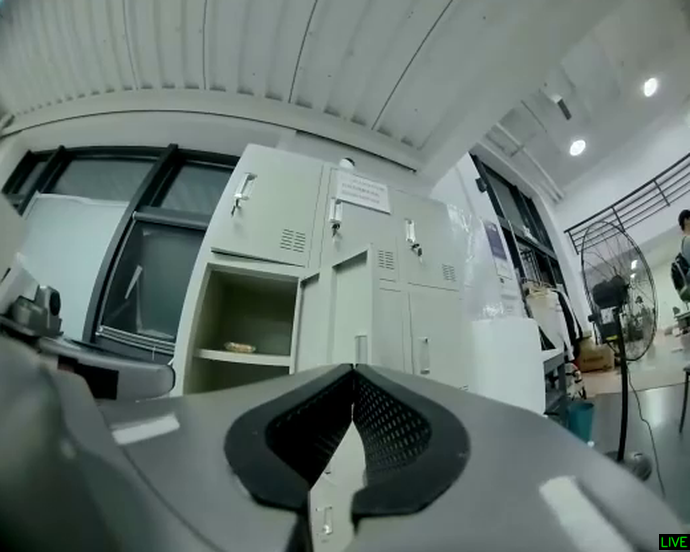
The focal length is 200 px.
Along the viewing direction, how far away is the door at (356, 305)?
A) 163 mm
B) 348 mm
B
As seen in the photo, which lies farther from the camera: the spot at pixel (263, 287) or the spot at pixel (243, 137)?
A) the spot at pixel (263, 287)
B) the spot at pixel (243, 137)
B
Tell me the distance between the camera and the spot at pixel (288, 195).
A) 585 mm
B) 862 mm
A
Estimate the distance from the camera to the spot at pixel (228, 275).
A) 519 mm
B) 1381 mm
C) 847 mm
A
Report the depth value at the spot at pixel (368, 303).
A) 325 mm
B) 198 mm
A
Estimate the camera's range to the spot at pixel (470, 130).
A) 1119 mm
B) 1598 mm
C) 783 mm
A
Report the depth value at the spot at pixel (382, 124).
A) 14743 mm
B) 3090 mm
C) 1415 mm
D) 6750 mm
C
